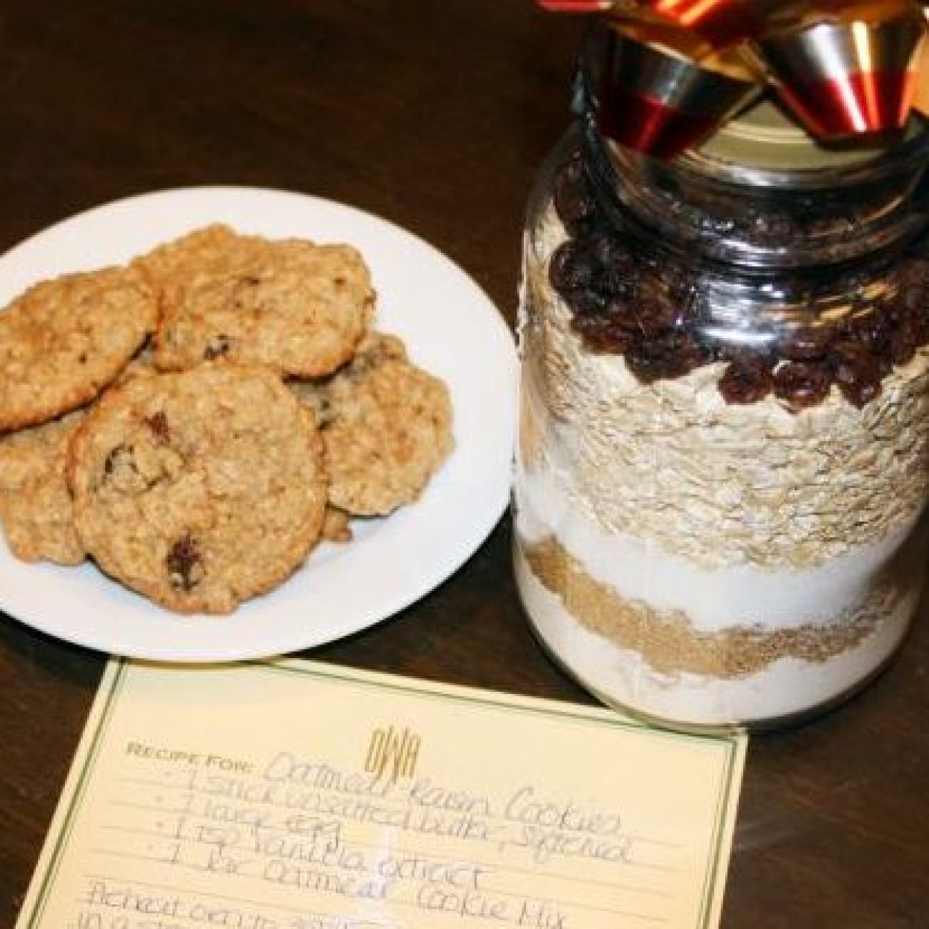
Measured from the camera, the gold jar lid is 59cm away.
